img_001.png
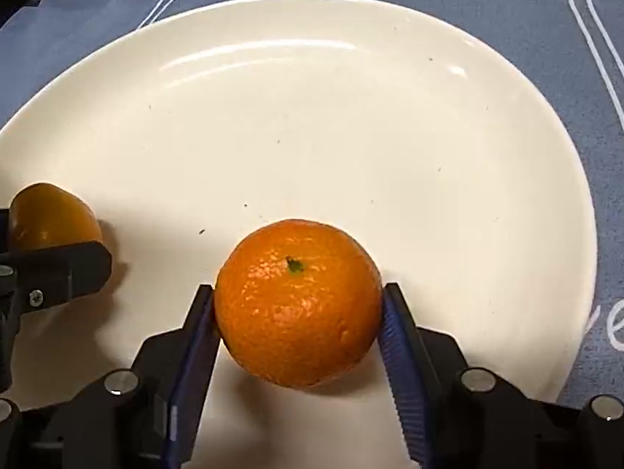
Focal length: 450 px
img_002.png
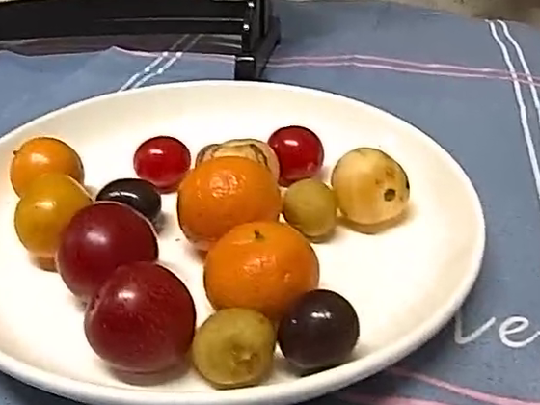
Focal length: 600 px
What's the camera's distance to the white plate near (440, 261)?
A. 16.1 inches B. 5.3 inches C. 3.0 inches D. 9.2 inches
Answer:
D. 9.2 inches
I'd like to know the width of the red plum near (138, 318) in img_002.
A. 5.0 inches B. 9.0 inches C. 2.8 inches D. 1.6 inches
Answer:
D. 1.6 inches
